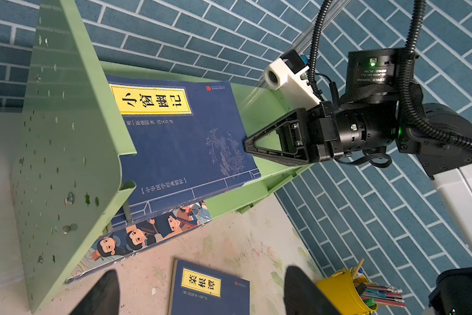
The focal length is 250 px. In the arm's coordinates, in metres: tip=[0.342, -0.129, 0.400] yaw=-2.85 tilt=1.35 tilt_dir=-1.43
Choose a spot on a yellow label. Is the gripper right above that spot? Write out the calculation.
Yellow label: at (140, 100)
Where the gripper would land: below the picture
Gap right in the picture ≈ -0.024 m
Gap up in the picture ≈ 0.175 m
Picture right, in the arm's axes = (cos(yaw), sin(yaw)) = (cos(-2.85), sin(-2.85)) = (-0.958, -0.287)
Picture up, in the arm's axes = (-sin(yaw), cos(yaw)) = (0.287, -0.958)
Move = gap right × picture right + gap up × picture up = -0.024 × (-0.958, -0.287) + 0.175 × (0.287, -0.958) = (0.073, -0.161) m
New position = tip + move = (0.342, -0.129) + (0.073, -0.161) = (0.415, -0.290) m
Distance to move = √(0.073² + (-0.161)²) = 0.177 m
Lined up (within 0.02 m)? 0.177 ≥ 0.02, so no
